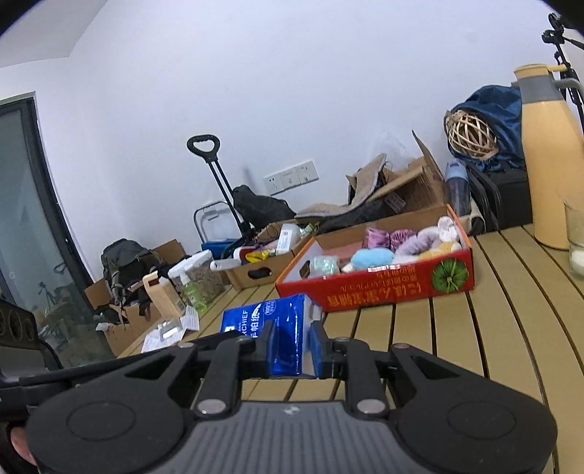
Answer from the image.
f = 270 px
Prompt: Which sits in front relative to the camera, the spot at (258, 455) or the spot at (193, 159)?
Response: the spot at (258, 455)

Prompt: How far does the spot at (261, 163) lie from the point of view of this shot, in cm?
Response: 119.4 cm

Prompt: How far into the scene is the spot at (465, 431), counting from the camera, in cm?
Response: 4.1 cm

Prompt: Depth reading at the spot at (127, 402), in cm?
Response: 5.0 cm

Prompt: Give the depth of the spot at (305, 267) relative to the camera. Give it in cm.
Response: 56.5 cm

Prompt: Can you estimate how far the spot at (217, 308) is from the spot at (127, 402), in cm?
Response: 64.5 cm

